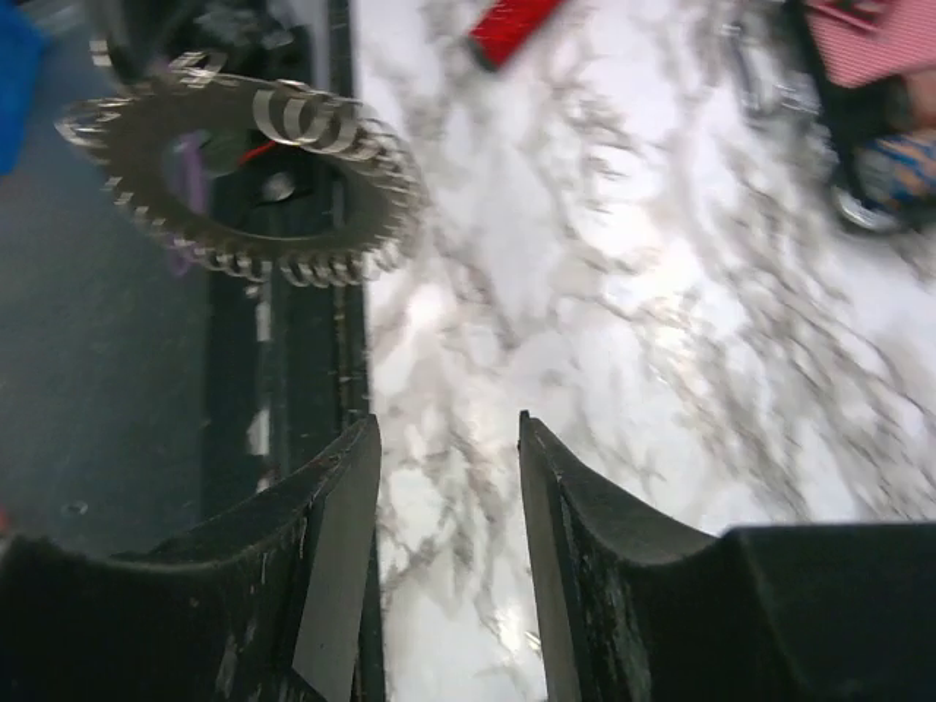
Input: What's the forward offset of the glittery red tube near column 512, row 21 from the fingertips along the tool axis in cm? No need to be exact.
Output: ~43 cm.
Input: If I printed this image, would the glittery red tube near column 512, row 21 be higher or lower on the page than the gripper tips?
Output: Higher.
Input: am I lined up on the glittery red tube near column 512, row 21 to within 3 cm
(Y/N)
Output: N.
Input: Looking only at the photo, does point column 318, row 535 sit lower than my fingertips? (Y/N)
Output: Y.
